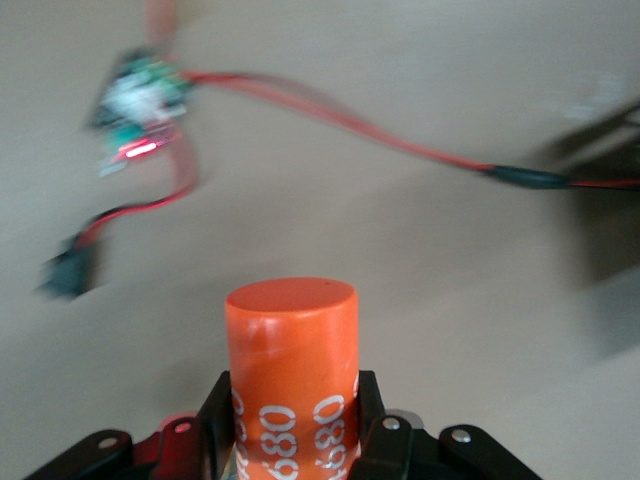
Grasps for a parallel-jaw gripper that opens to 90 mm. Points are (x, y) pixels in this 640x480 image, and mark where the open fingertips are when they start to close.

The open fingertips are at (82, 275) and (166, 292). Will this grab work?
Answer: No

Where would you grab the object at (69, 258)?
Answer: [[33, 258], [106, 273]]

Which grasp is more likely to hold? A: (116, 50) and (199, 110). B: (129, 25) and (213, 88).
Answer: A

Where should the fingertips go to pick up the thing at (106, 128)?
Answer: [[73, 62], [209, 154]]

